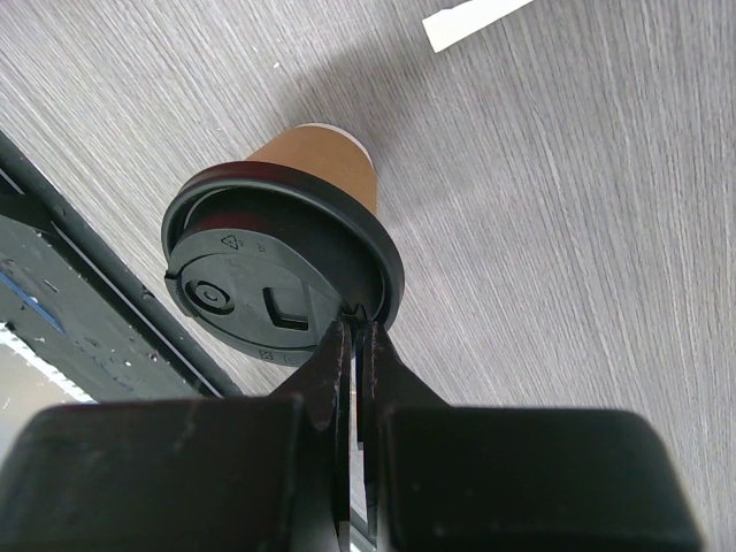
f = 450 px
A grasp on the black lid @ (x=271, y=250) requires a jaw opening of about 8.4 cm.
